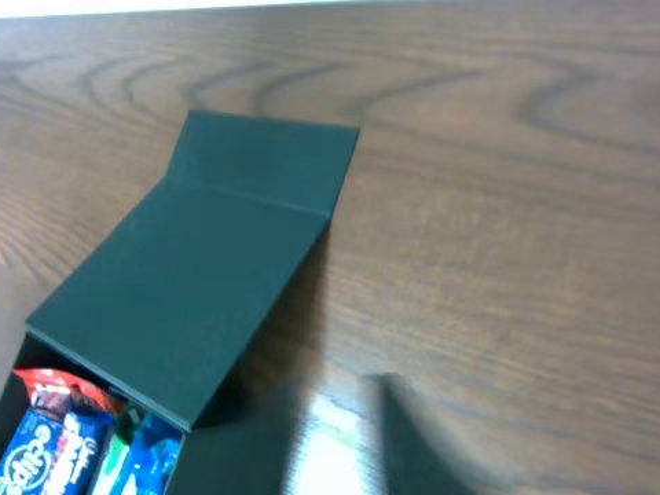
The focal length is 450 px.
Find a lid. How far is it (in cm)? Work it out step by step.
Position in the image: (154, 315)
Edge pixels: (105, 378), (278, 120)
Size in the image = √((278 - 105)² + (378 - 120)²) = 311 px
Real size ≈ 25.4 cm
Distance = focal length × real size / size in the image = 450 × 25.4 / 311 = 36.8 cm
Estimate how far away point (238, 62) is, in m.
0.45
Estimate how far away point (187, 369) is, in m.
0.30
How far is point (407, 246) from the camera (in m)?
0.32
